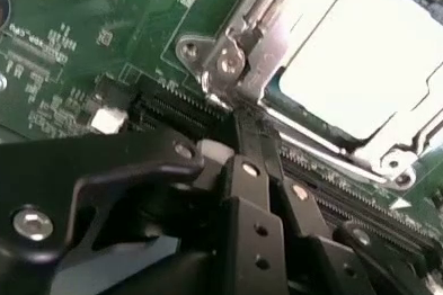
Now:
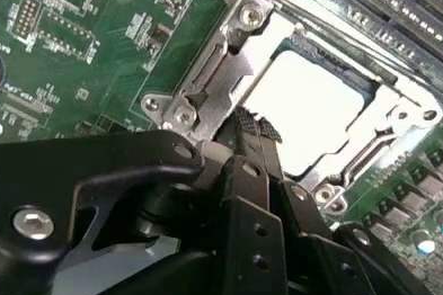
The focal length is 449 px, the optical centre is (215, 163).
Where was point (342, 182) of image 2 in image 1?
[414, 148]
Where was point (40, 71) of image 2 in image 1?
[53, 8]
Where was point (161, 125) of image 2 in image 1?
[200, 78]
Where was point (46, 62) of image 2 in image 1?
out of view
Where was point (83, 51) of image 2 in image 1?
out of view
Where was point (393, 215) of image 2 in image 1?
out of view
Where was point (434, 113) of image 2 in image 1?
out of view
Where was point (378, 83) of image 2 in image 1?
out of view
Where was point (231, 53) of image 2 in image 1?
out of view
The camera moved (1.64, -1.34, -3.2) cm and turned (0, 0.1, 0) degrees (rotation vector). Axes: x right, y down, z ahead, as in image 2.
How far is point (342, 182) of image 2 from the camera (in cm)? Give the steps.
Same point in image 1: (414, 148)
Lens distortion: small
With the camera's turn undone = (414, 148) rotated by (0, -0.1, 0) degrees = (413, 148)
Shift in x = 413 - 342 = 71 px
Pixels from centre = 413 - 215 = 198 px
Depth = (focal length · move right - pixels from centre · move ahead) / shift = (449 · 1.64 - 198 · (-3.2)) / 71 = (736.36 - (-633.6)) / 71 = 1369.96 / 71 = 19.3 cm
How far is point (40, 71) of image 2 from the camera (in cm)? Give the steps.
Same point in image 1: (53, 8)
Lens distortion: small
With the camera's turn undone = (53, 8) rotated by (0, -0.1, 0) degrees = (52, 8)
Shift in y = 8 - 71 = -63 px
Pixels from centre = 8 - 163 = -155 px
Depth = (focal length · move down - pixels from centre · move ahead) / shift = (449 · (-1.34) - (-155) · (-3.2)) / (-63) = (-601.66 - 496) / (-63) = -1097.66 / (-63) = 17.4 cm
